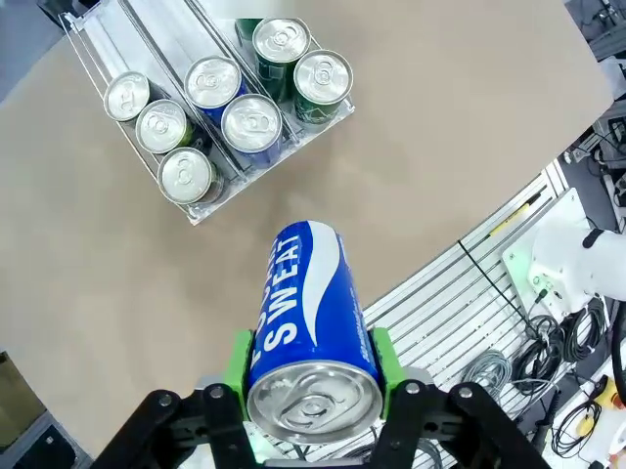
I want to know how far the point at [181, 68] is from the camera.
1. 12 centimetres
2. 73 centimetres
3. 40 centimetres
4. 22 centimetres
3.
Can you tell how far the blue can at [306, 307] is from the camera?
1. 23 centimetres
2. 13 centimetres
2.
Tell me how far into the scene the dispenser at [201, 213] sits, measured from the camera.
1. 42 centimetres
2. 24 centimetres
1.
Please tell me the depth of the point at [237, 318] as seen from the camera.
1. 45 centimetres
2. 71 centimetres
1.
Give me the depth of the point at [459, 42].
1. 21 centimetres
2. 5 centimetres
3. 43 centimetres
4. 10 centimetres
3.
Of the point at [410, 164] and the point at [478, 454], which lies nearer to the camera?
1. the point at [410, 164]
2. the point at [478, 454]
2.
The point at [597, 271] vs the point at [173, 122], which is nearer the lens?
1. the point at [173, 122]
2. the point at [597, 271]
1.
